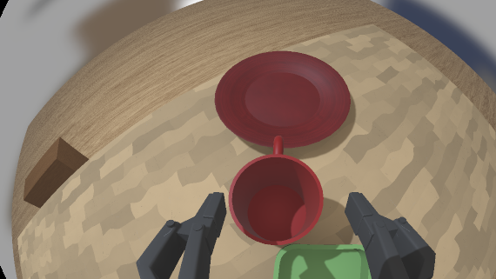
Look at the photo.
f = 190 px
L/R of the surface at (300,90) w.r.t. gripper: Right.
L/R of the surface at (321,127) w.r.t. gripper: Right.
L/R of the surface at (290,67) w.r.t. gripper: Right.
jaw tips to the mug at (276,198) forward along the gripper's pointing direction: 9 centimetres.
forward end effector travel left to the plate at (282,99): 21 centimetres.
